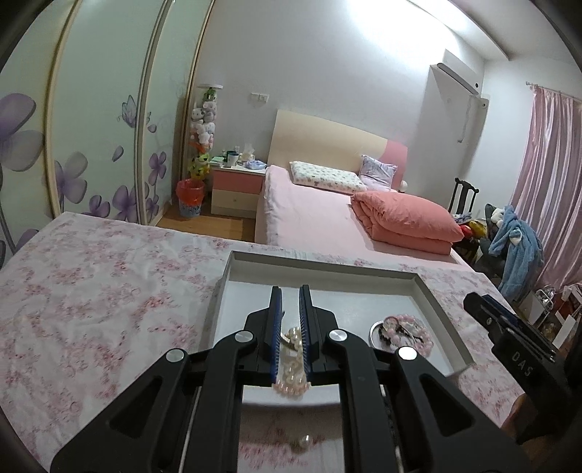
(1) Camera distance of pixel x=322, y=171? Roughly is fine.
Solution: about 1.9 meters
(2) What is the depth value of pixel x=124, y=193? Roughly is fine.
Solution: about 1.1 meters
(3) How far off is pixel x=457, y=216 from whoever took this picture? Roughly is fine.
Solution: about 2.0 meters
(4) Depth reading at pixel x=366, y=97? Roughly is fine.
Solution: about 1.9 meters
